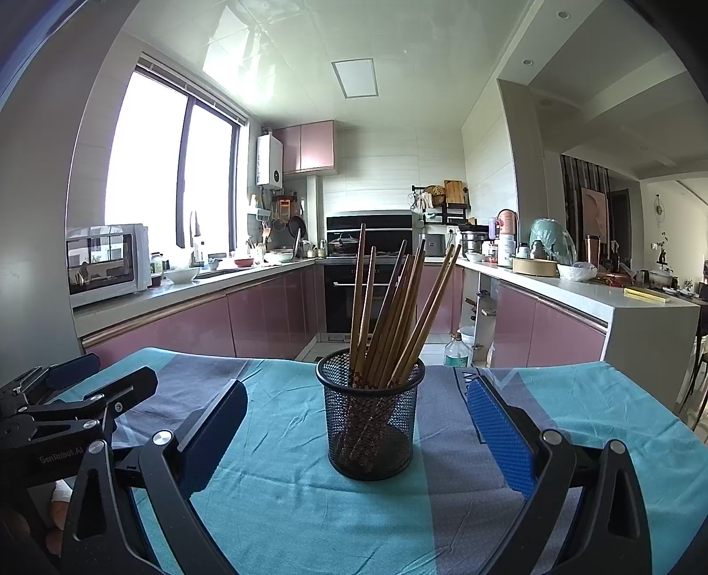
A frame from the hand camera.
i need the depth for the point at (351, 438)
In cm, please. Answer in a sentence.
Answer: The point at (351, 438) has a depth from the camera of 20.0cm.
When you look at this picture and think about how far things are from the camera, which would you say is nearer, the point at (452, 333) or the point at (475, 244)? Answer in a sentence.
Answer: The nearer to the camera, of the point at (452, 333) and the point at (475, 244), is the point at (475, 244).
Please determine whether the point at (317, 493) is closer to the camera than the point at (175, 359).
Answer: yep
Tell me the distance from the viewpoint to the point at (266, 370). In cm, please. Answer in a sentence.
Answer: The point at (266, 370) lies at roughly 40.1cm from the camera.
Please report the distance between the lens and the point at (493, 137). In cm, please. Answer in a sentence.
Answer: The camera is separated from the point at (493, 137) by 162.9cm.
